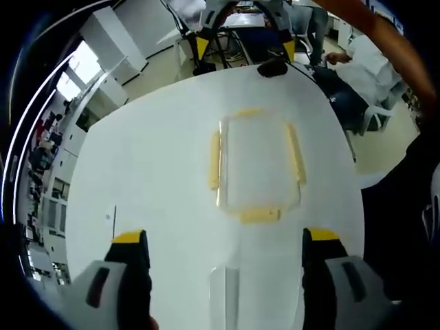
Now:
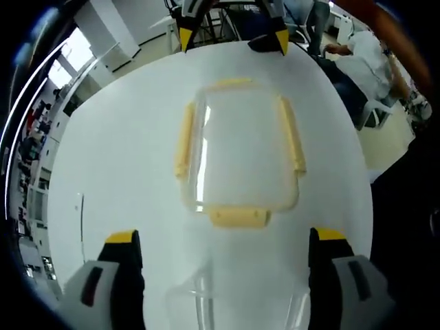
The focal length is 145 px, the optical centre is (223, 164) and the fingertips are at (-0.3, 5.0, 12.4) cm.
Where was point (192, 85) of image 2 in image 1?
[215, 113]
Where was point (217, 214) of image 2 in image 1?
[244, 214]
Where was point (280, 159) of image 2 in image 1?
[286, 172]
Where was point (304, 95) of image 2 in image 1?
[307, 116]
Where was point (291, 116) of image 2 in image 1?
[294, 140]
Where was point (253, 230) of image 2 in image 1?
[269, 224]
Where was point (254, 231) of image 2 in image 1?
[270, 225]
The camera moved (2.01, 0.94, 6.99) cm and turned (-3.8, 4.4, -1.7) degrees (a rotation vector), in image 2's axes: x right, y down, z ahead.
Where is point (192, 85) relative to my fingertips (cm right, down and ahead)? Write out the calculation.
Same point in image 1: (215, 113)
Lens distortion: too large to triangulate
Depth: about 25.5 cm
Right of the camera: about -6.1 cm
Down from the camera: about -15.8 cm
Offset = (right, down, depth) - fingertips = (-6.1, -15.8, 25.5) - (-0.3, 5.0, 12.4) = (-5.8, -20.8, 13.1) cm
Would the fingertips close on that exact spot? no
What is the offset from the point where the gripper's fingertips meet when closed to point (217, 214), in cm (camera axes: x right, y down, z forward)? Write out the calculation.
Same point in image 1: (244, 214)
Lens distortion: too large to triangulate
Depth: about 16.4 cm
Right of the camera = (x - centre x) * depth / focal length = (217 - 223) * 16.4 / 145 = -0.7 cm
Down from the camera = (y - centre y) * depth / focal length = (214 - 164) * 16.4 / 145 = 5.7 cm
Offset = (right, down, depth) - fingertips = (-0.7, 5.7, 16.4) - (-0.3, 5.0, 12.4) = (-0.4, 0.7, 4.0) cm
Would the fingertips close on that exact spot? no
